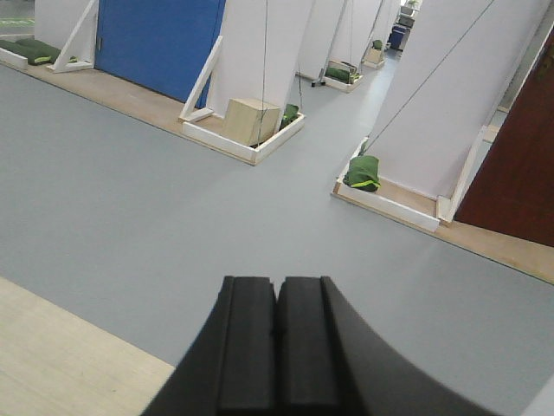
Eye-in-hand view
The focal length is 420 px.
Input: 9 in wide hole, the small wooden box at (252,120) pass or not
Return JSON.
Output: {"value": false}
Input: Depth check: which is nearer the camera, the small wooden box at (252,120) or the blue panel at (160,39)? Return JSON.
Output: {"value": "small wooden box"}
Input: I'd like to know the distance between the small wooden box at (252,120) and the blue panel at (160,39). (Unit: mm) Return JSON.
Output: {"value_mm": 1079}
